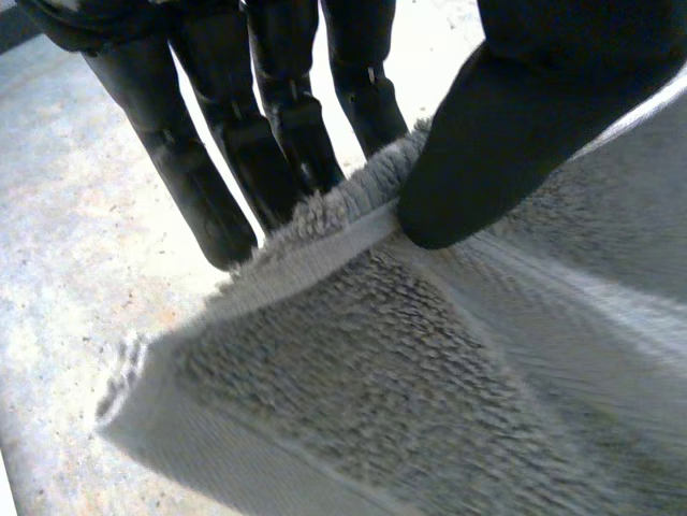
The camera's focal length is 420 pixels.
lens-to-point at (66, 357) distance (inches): 24
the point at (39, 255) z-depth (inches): 29
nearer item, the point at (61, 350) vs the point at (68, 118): point at (61, 350)
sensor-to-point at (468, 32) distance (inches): 33
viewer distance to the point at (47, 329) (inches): 25
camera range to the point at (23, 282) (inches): 28
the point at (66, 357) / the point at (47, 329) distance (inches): 3
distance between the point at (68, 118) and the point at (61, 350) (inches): 23
